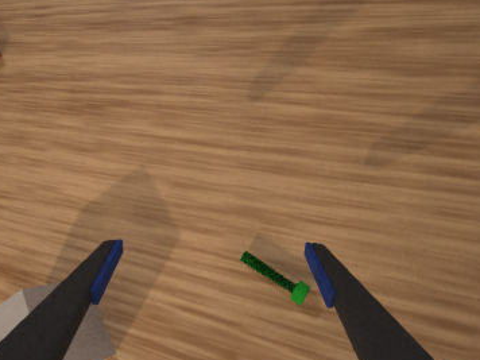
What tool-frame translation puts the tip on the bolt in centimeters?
It's 2.8 centimeters right, 2.5 centimeters down and 1.3 centimeters forward.
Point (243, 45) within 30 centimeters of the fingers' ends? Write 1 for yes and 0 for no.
1
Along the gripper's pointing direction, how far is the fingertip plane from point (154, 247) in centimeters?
Around 4.2 centimeters to go.
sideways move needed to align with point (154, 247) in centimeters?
Close to 3.3 centimeters left.
